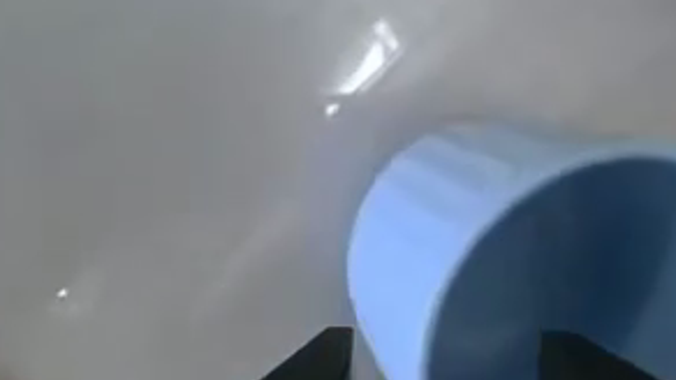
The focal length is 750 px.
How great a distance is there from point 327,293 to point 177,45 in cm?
9.2

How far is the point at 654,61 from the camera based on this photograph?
26.3 centimetres

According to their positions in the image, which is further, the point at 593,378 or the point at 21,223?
the point at 21,223

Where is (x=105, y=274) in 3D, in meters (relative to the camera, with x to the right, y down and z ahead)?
(-0.071, 0.026, 0.235)

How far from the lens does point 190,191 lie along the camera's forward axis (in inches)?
9.32

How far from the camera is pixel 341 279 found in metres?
0.252

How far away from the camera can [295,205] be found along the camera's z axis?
245 mm

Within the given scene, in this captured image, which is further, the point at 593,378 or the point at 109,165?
the point at 109,165

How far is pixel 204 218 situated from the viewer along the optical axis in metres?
0.239

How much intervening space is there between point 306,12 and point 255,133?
0.040 m

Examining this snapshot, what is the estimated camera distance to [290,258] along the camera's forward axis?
0.248 meters

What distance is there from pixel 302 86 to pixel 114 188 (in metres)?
0.065

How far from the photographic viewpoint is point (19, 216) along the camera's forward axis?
0.227 m

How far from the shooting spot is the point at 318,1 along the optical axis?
23.6 cm

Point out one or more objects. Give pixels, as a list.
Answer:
- wall (387, 327)

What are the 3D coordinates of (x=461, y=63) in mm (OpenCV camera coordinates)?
(42, -42, 250)

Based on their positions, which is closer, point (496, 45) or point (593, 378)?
point (593, 378)

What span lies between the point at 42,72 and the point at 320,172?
8.7cm
